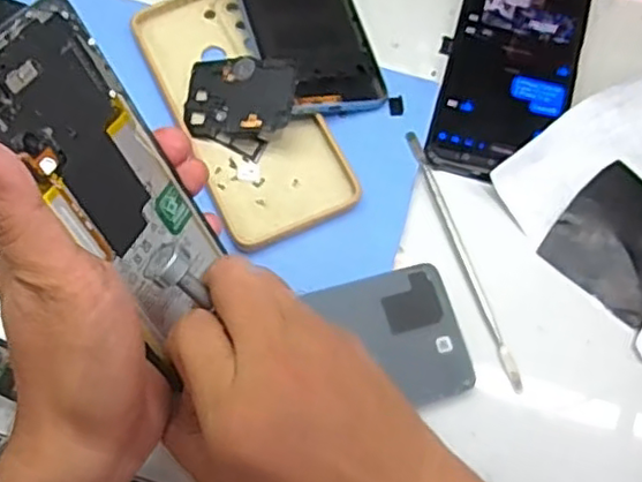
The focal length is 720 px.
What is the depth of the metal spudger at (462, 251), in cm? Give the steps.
Endpoints: (408, 132), (521, 392)
Real size: about 16.3 cm
Apparent size = sqrt((521 - 408)^2 + (392 - 132)^2) = 283 px
Distance = focal length * real size / apparent size = 720 * 16.3 / 283 = 41.5 cm
